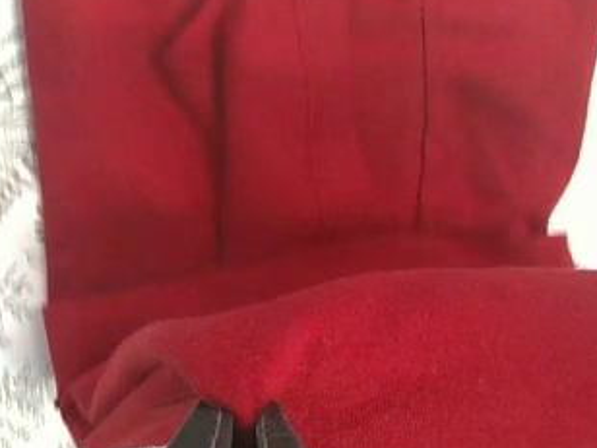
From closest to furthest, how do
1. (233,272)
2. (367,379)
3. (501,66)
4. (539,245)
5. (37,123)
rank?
(367,379) < (37,123) < (233,272) < (501,66) < (539,245)

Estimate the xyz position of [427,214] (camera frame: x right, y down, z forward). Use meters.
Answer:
(0.055, -0.003, 0.334)

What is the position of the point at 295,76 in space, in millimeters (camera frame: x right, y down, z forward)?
(-2, -54, 291)

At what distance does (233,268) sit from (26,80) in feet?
0.34

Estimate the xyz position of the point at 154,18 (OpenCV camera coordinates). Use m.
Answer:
(-0.049, -0.068, 0.262)

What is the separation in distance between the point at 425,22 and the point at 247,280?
122mm

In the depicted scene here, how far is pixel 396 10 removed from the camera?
303 millimetres

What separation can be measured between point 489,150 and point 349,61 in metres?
0.08

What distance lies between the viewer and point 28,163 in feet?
0.84

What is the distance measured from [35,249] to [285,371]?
155mm

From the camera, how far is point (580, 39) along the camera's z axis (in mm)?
349

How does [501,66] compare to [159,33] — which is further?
[501,66]

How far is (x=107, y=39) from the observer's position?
257mm

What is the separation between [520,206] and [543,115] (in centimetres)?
4.0

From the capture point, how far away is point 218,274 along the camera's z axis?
295 mm

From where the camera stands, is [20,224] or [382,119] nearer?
[20,224]

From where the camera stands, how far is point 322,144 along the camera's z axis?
30.3 centimetres

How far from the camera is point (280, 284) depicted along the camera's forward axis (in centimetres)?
30.1

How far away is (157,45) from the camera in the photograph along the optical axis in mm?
265

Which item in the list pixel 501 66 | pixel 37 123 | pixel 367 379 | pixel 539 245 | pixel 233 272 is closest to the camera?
pixel 367 379

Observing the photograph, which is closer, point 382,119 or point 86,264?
point 86,264

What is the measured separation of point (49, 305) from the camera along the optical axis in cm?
26.9

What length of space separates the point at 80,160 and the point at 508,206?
0.19 meters
